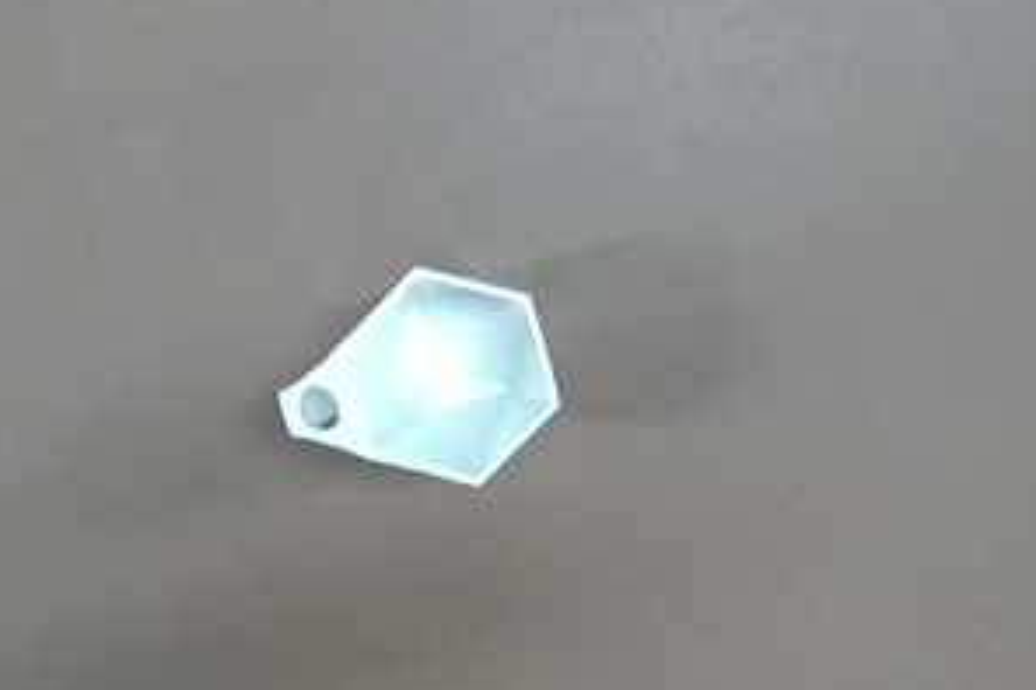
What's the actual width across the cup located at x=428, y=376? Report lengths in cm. 9.9 cm
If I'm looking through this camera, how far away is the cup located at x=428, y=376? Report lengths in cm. 59.4 cm
